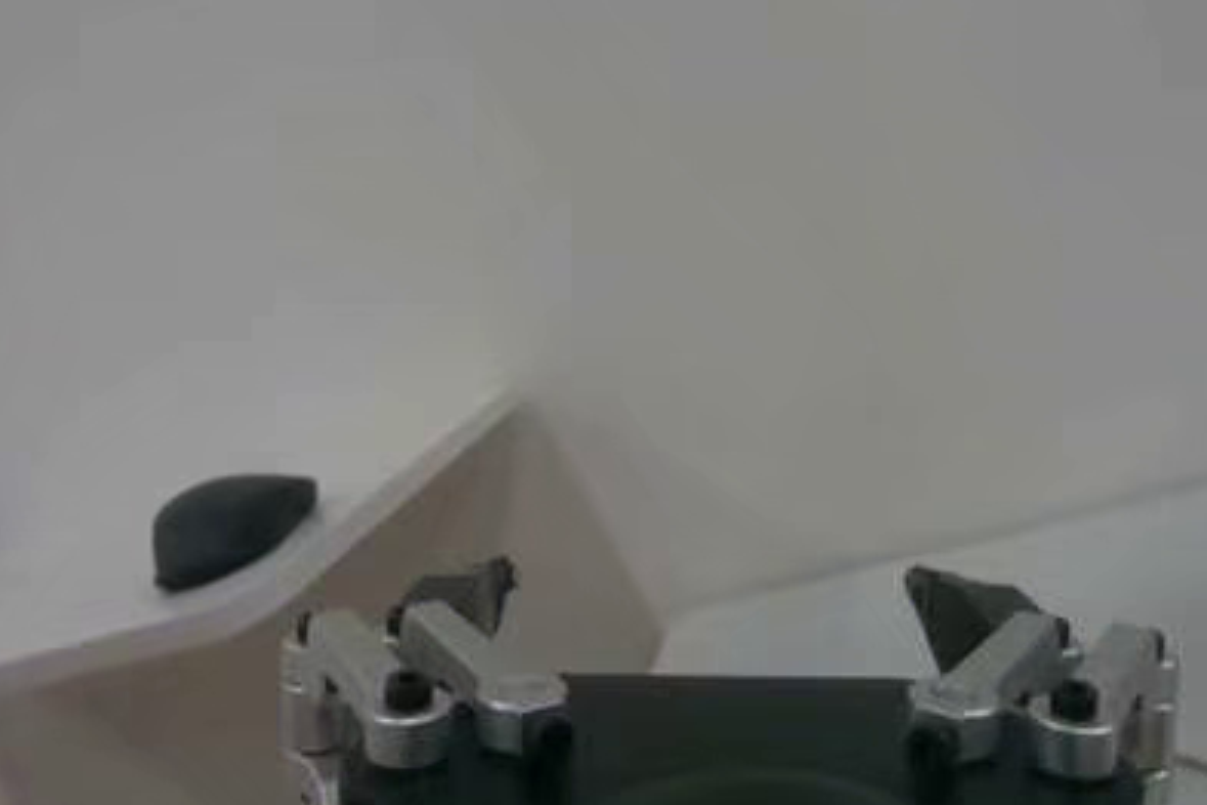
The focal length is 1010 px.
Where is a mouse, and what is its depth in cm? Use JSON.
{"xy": [234, 514], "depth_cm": 49.3}
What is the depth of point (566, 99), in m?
0.691
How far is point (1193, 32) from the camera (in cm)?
61.3
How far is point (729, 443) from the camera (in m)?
0.735
